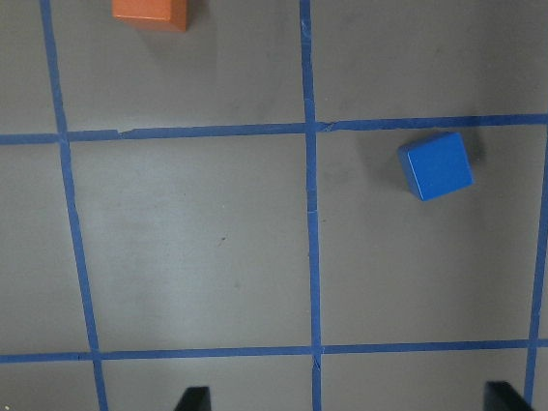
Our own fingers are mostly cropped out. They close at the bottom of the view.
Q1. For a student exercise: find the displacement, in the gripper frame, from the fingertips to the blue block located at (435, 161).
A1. 9.7 centimetres to the right / 9.3 centimetres up / 25.0 centimetres forward

